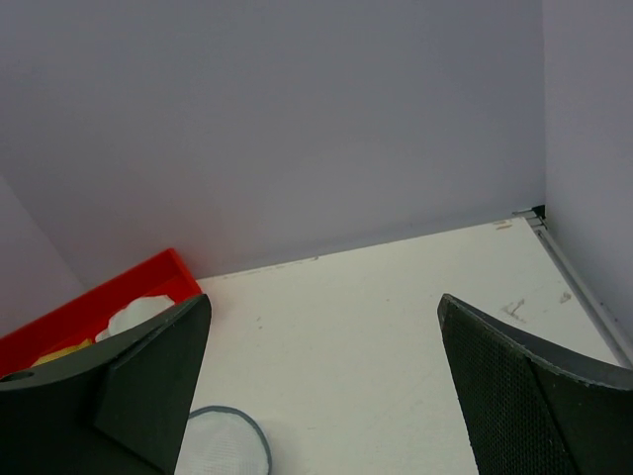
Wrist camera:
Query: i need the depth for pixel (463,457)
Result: The camera is 440 mm from pixel (463,457).
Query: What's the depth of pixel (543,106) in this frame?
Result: I'd say 710 mm.
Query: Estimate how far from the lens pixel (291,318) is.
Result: Maybe 738 mm.
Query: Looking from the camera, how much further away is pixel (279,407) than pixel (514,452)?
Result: Looks like 486 mm.
